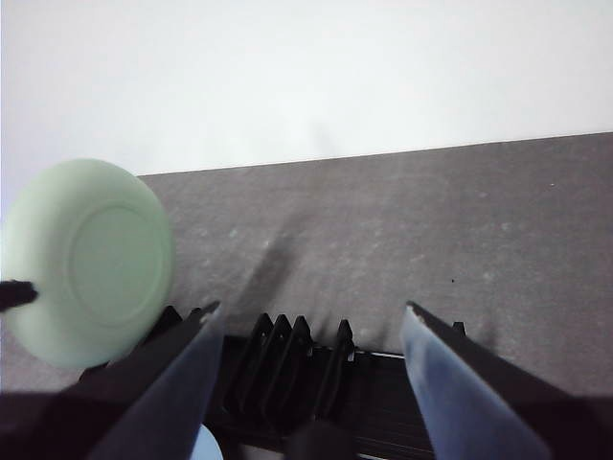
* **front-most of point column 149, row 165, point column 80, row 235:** point column 80, row 235
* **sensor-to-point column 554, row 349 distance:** 0.425 m
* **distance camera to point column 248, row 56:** 0.736 m
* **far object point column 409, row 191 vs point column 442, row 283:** point column 409, row 191
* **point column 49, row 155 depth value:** 1.085 m
